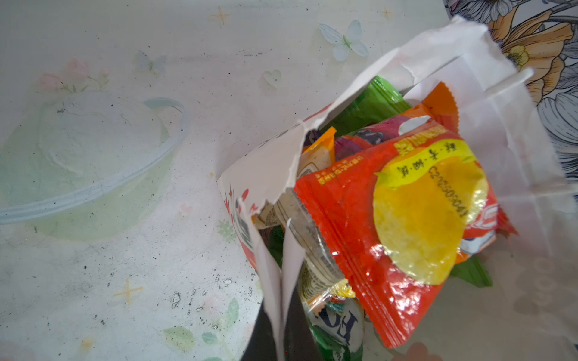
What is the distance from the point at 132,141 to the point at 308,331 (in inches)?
13.17

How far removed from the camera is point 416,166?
0.100m

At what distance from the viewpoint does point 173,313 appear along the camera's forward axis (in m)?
0.276

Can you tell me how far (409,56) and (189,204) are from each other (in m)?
0.301

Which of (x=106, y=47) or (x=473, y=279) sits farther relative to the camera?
(x=106, y=47)

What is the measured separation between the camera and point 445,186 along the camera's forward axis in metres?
0.098

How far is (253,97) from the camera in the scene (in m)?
0.352

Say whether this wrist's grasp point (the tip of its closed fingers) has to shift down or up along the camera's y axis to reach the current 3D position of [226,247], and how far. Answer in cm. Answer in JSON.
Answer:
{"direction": "down", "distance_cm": 5.2}

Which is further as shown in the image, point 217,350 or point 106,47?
point 106,47

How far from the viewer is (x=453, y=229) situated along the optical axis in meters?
0.094

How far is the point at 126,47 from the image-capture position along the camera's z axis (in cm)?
31.3

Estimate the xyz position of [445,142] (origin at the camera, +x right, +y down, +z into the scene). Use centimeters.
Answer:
(8.1, -1.5, 10.1)

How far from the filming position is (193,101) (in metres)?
0.325

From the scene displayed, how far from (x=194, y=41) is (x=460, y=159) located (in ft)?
1.288

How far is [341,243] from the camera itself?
9.5 centimetres

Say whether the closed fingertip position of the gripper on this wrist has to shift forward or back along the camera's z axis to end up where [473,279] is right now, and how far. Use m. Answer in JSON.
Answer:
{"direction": "forward", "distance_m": 0.051}

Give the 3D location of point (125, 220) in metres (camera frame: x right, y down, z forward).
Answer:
(-0.214, 0.059, 0.278)

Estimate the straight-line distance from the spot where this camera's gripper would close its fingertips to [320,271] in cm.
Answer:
2.4

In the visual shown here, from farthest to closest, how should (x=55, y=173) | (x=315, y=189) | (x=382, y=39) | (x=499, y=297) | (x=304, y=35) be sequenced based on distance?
(x=382, y=39), (x=304, y=35), (x=55, y=173), (x=499, y=297), (x=315, y=189)

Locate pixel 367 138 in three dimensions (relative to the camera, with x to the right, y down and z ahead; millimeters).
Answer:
(51, -20, 121)

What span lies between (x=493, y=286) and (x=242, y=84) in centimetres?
36.9

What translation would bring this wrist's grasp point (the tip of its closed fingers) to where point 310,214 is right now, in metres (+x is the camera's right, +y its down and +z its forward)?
(0.014, -0.033, 0.002)

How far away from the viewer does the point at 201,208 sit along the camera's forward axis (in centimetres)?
30.5

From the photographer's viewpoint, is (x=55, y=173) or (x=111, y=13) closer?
(x=55, y=173)

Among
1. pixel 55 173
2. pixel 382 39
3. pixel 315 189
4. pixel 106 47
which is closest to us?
pixel 315 189

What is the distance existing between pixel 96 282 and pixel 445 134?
1.268 feet

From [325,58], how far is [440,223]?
0.392m
